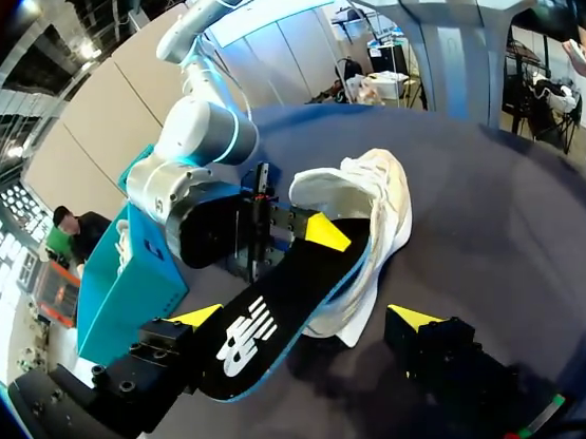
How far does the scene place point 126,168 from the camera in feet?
5.601

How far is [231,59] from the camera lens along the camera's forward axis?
1.705 metres

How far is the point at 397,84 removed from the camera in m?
1.810

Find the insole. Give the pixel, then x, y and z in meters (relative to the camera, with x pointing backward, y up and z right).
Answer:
(247,337), at (-0.105, -0.062, -0.025)

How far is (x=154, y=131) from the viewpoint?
1.720 meters

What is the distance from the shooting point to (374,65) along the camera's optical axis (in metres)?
2.049

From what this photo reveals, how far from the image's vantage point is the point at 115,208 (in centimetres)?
176.3

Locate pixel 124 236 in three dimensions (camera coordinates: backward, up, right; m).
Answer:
(-0.456, -0.041, -0.439)

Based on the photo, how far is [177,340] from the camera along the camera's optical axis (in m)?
0.061

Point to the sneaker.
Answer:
[377,193]

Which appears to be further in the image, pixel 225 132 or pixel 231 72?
pixel 231 72

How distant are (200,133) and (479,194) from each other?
41.0 cm

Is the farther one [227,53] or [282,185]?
[227,53]

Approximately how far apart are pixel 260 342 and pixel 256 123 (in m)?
0.817

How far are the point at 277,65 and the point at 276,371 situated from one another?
8.419 feet

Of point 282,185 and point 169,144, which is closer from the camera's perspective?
point 169,144

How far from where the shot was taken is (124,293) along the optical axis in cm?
29.5

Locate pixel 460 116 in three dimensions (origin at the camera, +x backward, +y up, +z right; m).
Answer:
(-0.563, 0.374, 0.587)

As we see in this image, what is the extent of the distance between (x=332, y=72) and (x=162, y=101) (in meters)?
2.077
